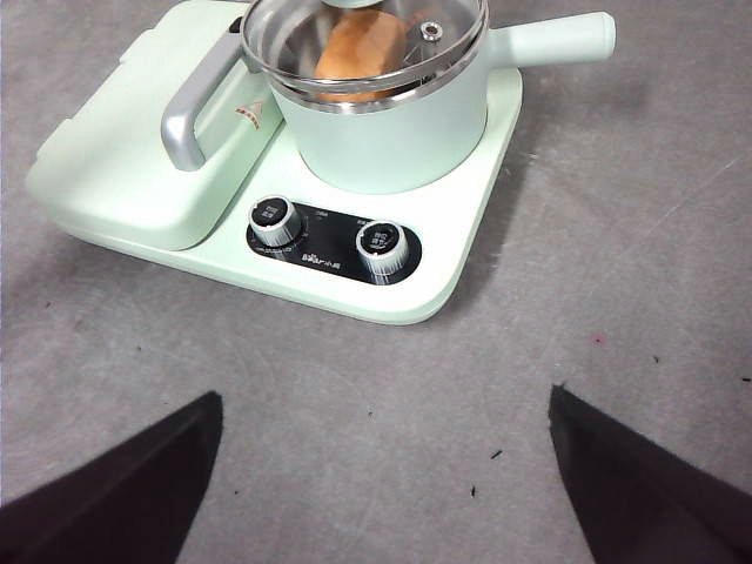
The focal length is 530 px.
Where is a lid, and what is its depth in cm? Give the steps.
Location: (276, 35)
Edge pixels: (247, 49), (465, 49)
Size in pixels = 465 - 247 = 218 px
Physical size ~ 14.3 cm
Depth = focal length * physical size / size in pixels = 530 * 14.3 / 218 = 34.8 cm
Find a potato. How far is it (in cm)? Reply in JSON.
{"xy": [358, 47], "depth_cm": 35.2}
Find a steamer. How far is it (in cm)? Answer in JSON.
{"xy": [394, 129], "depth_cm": 34.1}
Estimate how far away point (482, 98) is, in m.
0.378
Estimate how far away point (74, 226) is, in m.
0.424
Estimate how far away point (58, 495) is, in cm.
7.9
